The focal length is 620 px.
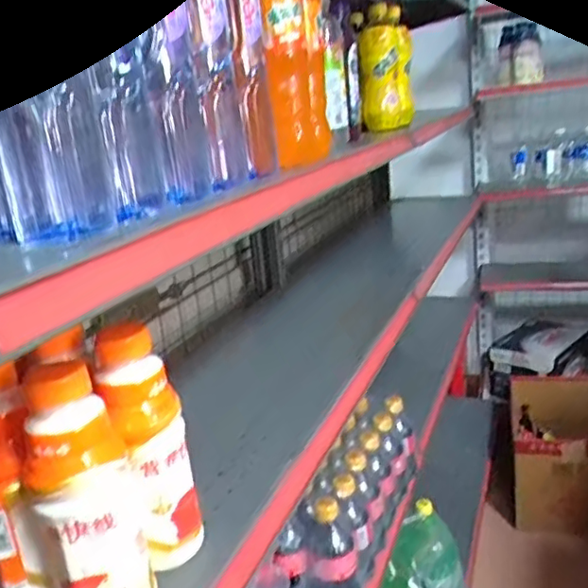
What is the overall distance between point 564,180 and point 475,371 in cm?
83.8

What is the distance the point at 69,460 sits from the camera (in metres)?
0.40

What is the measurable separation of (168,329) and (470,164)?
5.554 ft

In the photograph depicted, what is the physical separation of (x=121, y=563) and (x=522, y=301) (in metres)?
2.32

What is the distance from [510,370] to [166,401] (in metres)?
1.86

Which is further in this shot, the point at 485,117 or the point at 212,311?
the point at 485,117

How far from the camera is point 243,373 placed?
1684mm

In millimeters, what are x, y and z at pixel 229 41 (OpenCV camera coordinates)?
(-57, -224, 547)

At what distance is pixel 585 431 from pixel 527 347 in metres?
0.33

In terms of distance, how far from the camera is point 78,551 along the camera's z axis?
41.0cm

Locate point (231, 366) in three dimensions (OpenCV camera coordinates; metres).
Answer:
(-0.172, 0.198, 1.692)

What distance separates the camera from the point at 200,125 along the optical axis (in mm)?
505

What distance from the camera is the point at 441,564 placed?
1120 millimetres

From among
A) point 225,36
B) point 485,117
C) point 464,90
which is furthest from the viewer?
point 485,117

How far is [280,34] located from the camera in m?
0.64

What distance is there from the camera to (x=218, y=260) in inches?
42.49

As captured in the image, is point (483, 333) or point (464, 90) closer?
point (464, 90)

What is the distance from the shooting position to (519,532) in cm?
175.6

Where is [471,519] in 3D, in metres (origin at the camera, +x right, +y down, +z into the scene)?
(0.526, 0.669, 1.834)

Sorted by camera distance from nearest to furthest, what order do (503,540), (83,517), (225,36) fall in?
(83,517)
(225,36)
(503,540)

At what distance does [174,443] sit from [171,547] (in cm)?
8.2

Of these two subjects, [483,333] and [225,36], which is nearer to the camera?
[225,36]

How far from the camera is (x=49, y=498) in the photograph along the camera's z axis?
39.9cm
